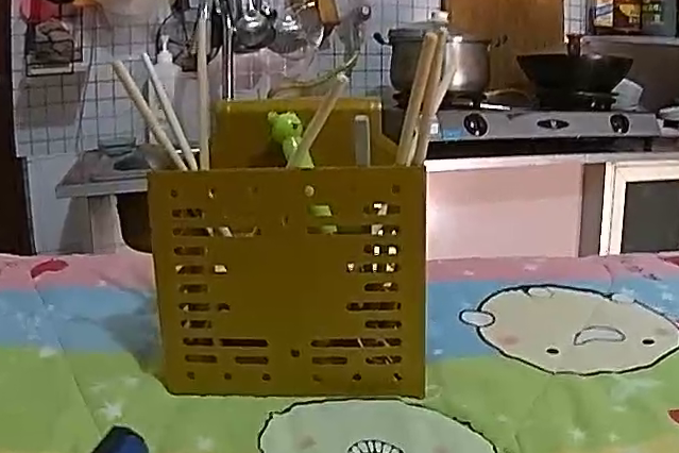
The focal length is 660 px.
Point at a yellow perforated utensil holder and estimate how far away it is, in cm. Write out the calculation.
Location: (279, 298)
Opposite edges: (156, 281), (425, 281)
Size in pixels = 425 − 156 = 269 px
Physical size ≈ 15.1 cm
Depth = focal length × physical size / size in pixels = 660 × 15.1 / 269 = 37.0 cm
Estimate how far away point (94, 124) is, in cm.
157.3
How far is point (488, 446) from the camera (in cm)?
31.1
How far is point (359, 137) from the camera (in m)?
0.41
